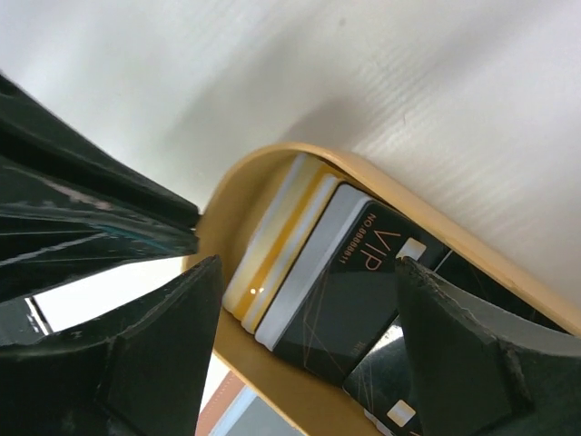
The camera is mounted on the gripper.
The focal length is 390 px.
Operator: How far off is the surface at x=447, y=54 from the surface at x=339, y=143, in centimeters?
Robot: ~5.7 centimetres
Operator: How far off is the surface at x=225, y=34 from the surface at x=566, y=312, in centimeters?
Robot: ~18.9 centimetres
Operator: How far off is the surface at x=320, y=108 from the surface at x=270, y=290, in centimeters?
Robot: ~8.5 centimetres
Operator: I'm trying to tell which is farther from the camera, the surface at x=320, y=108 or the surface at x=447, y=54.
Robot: the surface at x=320, y=108
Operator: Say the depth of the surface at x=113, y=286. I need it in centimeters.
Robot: ~25.3 centimetres
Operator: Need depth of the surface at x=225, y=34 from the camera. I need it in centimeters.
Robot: ~19.5 centimetres
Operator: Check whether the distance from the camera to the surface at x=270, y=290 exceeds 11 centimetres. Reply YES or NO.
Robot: YES
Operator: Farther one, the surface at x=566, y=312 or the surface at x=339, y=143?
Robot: the surface at x=339, y=143
